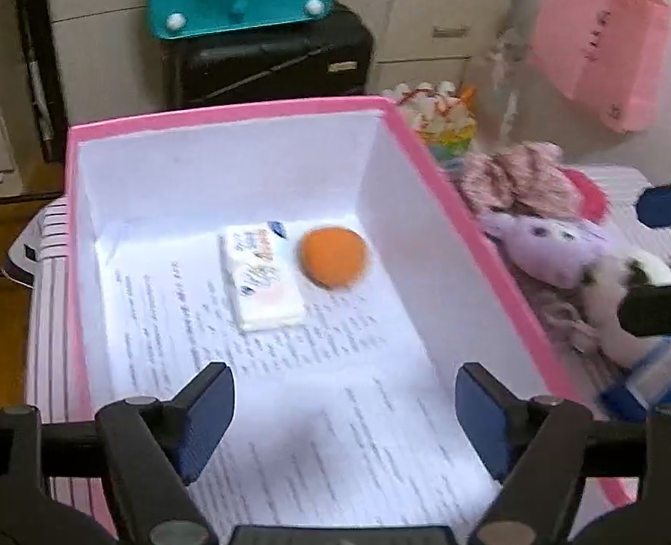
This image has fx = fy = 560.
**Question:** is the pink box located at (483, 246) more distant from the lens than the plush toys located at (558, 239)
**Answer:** No.

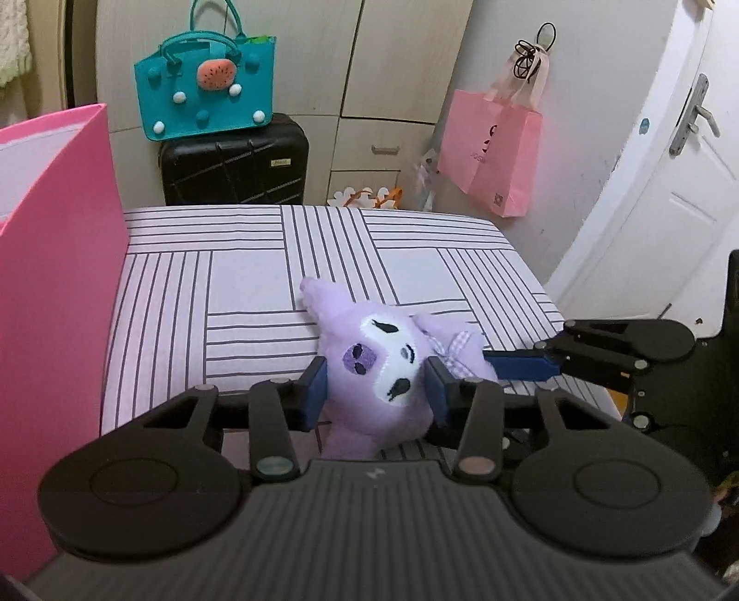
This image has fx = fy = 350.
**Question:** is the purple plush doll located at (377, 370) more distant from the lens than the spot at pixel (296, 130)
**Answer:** No.

